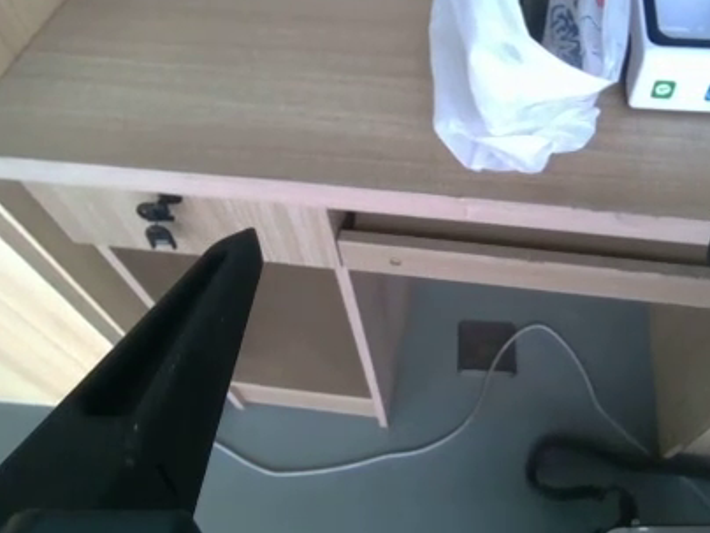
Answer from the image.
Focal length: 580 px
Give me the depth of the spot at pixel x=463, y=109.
About 42.8 centimetres
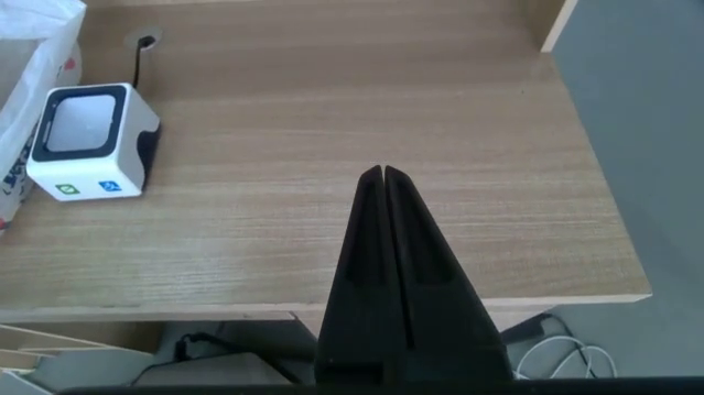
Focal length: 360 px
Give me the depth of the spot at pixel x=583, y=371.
About 94.6 centimetres
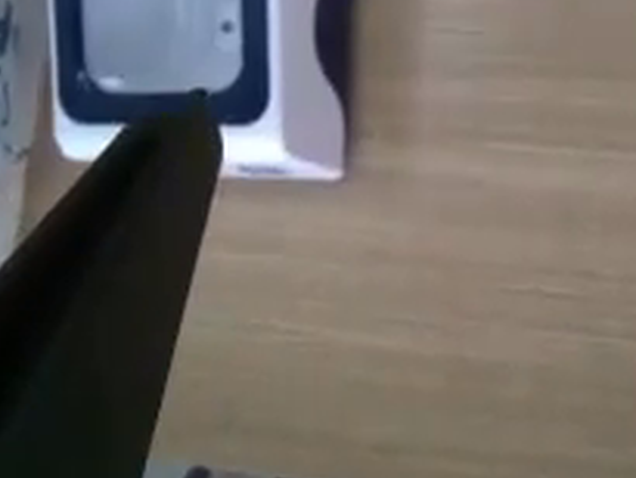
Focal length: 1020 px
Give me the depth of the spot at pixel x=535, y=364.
About 36.5 centimetres
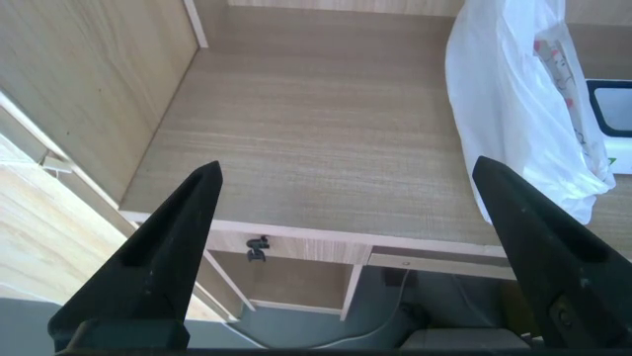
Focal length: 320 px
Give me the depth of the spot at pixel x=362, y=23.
About 60.8 centimetres
